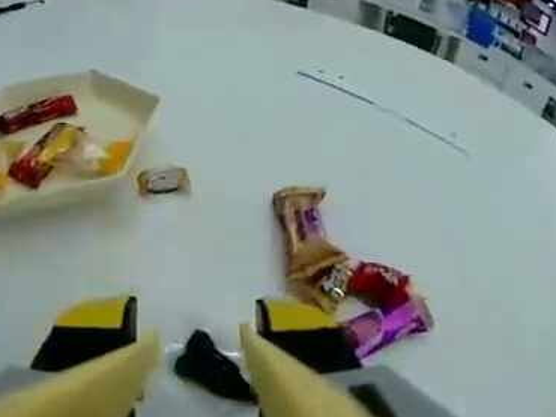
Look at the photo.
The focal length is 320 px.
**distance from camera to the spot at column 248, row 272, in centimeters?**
about 20.2 centimeters

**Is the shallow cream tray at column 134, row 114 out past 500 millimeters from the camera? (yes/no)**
no

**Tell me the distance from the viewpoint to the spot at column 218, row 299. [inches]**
about 7.2 inches

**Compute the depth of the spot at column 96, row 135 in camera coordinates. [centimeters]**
about 24.9 centimeters

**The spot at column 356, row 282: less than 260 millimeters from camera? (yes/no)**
yes

